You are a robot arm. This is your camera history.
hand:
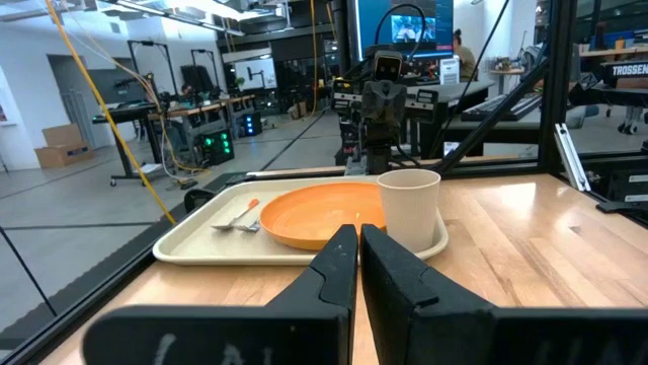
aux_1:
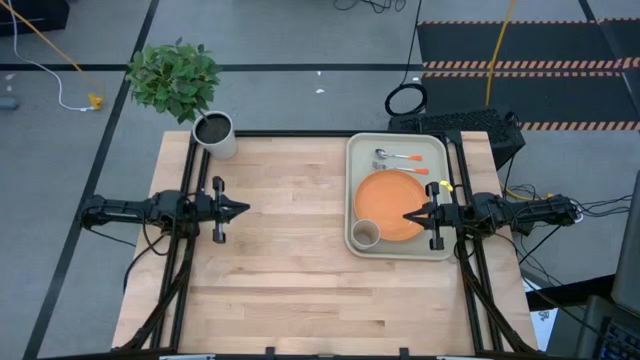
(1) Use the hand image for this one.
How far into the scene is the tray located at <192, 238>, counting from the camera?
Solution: ~0.58 metres
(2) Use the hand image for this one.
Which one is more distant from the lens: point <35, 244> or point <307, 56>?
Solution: point <307, 56>
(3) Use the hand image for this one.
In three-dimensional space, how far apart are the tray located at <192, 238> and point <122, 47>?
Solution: ~6.04 metres
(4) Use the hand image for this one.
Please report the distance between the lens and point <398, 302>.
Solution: ~0.07 metres
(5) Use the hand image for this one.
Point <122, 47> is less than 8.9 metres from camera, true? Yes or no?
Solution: yes
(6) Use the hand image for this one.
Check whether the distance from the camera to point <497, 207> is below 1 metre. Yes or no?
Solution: yes
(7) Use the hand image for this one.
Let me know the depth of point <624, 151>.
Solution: ~0.68 metres
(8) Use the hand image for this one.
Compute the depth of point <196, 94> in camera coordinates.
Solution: ~4.98 metres
